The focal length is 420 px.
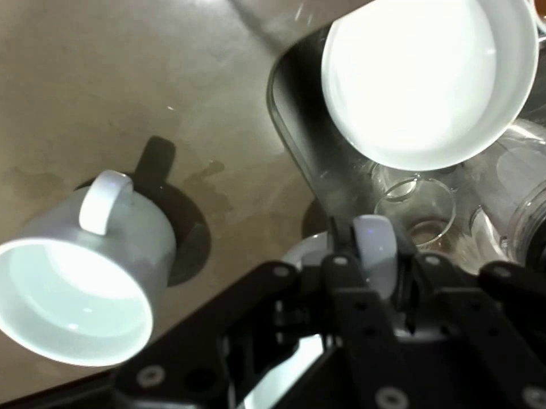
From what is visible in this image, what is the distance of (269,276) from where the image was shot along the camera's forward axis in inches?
4.76

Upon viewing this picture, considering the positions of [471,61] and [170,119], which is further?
[471,61]

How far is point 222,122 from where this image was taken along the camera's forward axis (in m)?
0.238

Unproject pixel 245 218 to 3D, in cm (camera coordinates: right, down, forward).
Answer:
(-1.8, 0.9, 27.2)

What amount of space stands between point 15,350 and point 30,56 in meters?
0.265

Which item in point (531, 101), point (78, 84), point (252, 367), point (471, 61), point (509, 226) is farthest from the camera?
point (531, 101)

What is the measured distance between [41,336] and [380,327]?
0.739 feet

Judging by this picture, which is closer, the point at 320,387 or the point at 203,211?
the point at 320,387

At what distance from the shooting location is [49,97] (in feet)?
0.783

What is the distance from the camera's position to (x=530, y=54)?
30.8 centimetres

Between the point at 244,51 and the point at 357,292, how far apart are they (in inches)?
6.16

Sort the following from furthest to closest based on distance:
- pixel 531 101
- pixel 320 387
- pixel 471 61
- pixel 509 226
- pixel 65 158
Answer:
pixel 531 101 > pixel 471 61 > pixel 509 226 > pixel 65 158 > pixel 320 387

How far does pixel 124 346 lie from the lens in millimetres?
240

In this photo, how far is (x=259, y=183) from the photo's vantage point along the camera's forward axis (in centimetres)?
25.7

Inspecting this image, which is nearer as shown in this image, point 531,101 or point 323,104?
point 323,104

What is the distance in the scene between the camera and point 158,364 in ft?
0.287

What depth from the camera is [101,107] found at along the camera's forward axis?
0.785 feet

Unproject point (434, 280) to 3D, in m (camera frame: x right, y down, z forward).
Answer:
(0.044, 0.021, 0.112)

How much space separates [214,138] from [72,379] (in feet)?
0.931

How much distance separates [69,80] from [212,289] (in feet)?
0.541

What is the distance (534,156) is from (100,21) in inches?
11.88

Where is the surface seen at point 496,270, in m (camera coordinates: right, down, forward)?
(0.065, 0.019, 0.118)

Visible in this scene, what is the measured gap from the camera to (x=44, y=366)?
0.378 m
